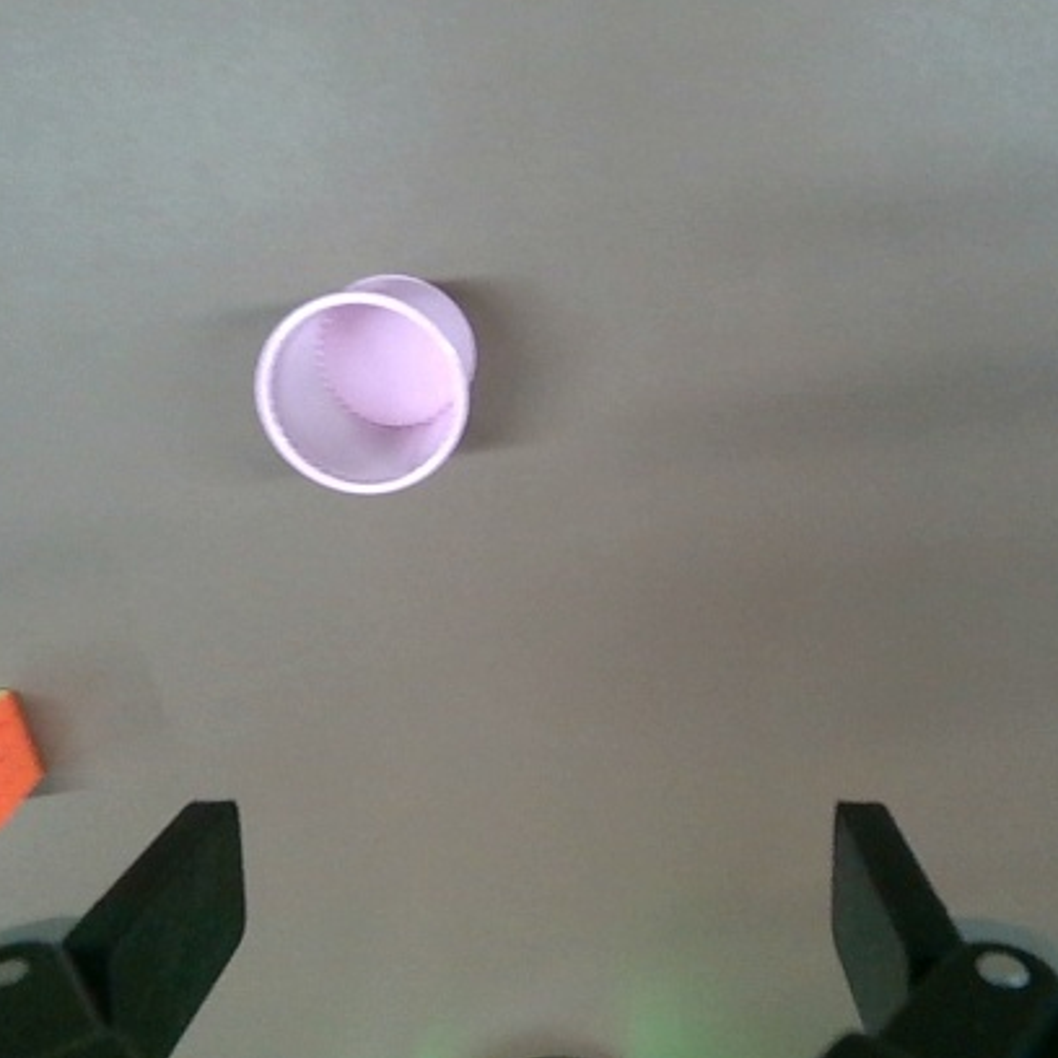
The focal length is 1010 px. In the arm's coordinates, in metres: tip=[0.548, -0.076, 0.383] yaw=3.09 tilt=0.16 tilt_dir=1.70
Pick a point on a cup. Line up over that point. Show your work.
Cup: at (366, 372)
Where the gripper would land: (560, 423)
Error right in the image: about -0.100 m
Error up in the image: about 0.032 m
Image right, in the arm's axes = (cos(yaw), sin(yaw)) = (cos(3.09), sin(3.09)) = (-0.999, 0.052)
Image up, in the arm's axes = (-sin(yaw), cos(yaw)) = (-0.052, -0.999)
Move = error right * image right + error up * image up = -0.100 * (-0.999, 0.052) + 0.032 * (-0.052, -0.999) = (0.098, -0.037) m
New position = tip + move = (0.548, -0.076) + (0.098, -0.037) = (0.646, -0.113) m
Length of the move = sqrt(0.098^2 + (-0.037)^2) = 0.105 m
Already lined up (within 0.02 m)? 0.105 >= 0.02, so no
